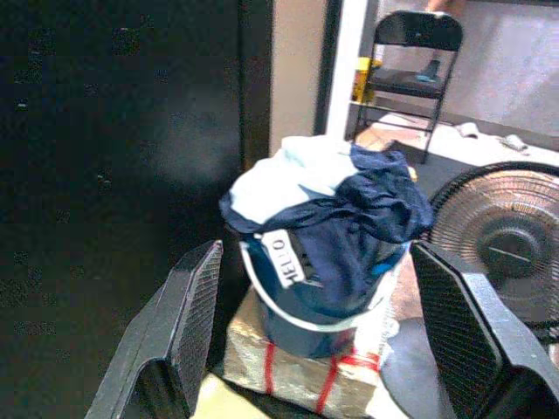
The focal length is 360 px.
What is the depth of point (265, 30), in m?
0.649
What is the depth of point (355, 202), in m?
0.523
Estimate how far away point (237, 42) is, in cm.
59.5
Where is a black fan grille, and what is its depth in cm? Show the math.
Location: (190, 345)
Opposite edges: (182, 387), (211, 255)
Apparent span = sqrt((211 - 182)**2 + (387 - 255)**2) = 135 px
Actual span ~ 3.3 cm
Distance from the camera = focal length * actual span / apparent span = 360 * 3.3 / 135 = 8.8 cm
